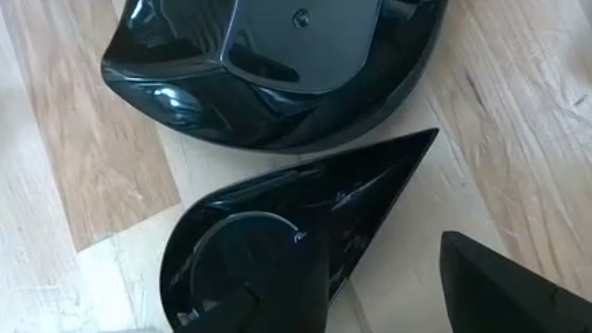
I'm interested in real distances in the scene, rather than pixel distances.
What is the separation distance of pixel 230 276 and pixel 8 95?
0.123 meters

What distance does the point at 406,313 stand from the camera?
4.81 inches

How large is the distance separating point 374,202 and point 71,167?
11.4 cm

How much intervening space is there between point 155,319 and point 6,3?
13.4 centimetres

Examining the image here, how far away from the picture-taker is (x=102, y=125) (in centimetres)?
16.3

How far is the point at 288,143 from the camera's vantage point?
117 millimetres

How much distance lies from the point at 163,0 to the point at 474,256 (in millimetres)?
104

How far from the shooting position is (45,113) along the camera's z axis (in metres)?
0.172

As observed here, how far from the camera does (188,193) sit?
149 mm

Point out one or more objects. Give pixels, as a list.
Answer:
- squarish plate (289, 33)
- teardrop plate (295, 232)

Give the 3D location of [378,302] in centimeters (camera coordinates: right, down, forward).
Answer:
(2.4, 3.9, 12.5)

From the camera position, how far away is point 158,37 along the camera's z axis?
0.127m

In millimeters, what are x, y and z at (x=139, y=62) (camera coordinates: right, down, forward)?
(-43, -29, 128)

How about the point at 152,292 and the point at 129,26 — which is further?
the point at 152,292

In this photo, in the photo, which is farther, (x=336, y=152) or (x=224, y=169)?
(x=224, y=169)

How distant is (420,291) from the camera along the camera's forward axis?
121 mm

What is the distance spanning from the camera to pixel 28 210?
173 millimetres

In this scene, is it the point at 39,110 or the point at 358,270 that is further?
the point at 39,110
